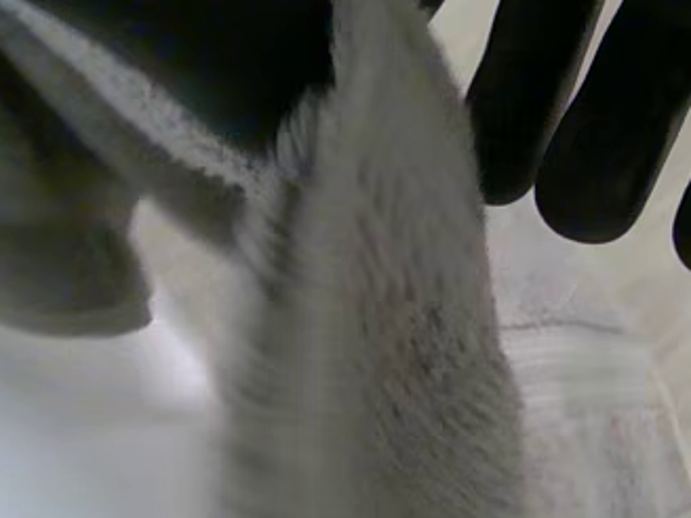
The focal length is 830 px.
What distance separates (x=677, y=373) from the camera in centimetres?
52.6

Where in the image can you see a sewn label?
(614, 445)

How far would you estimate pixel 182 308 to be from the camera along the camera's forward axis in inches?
29.42

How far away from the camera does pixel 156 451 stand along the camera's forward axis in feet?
1.991

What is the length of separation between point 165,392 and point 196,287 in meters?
0.105

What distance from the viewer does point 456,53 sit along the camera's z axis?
2.083 ft

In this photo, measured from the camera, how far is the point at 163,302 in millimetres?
758

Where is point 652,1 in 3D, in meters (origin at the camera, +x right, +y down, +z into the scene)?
(0.048, -0.041, 0.125)

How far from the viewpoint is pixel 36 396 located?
1.892ft

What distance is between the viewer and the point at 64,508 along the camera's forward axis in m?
0.512

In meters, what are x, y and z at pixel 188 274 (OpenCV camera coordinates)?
(-0.133, 0.014, 0.748)

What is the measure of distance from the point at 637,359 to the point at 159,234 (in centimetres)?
43.5

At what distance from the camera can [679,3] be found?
0.123 m
